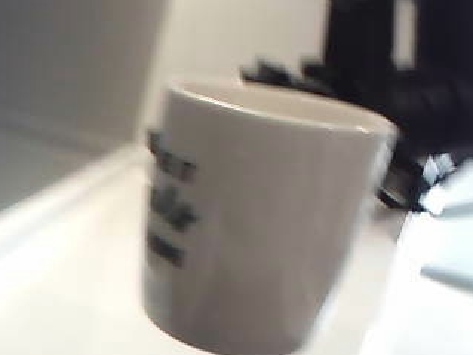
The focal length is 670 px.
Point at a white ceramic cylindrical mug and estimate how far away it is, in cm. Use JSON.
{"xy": [266, 174], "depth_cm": 23.3}
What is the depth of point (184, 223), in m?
0.250
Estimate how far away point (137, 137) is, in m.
1.416
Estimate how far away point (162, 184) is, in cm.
25.6
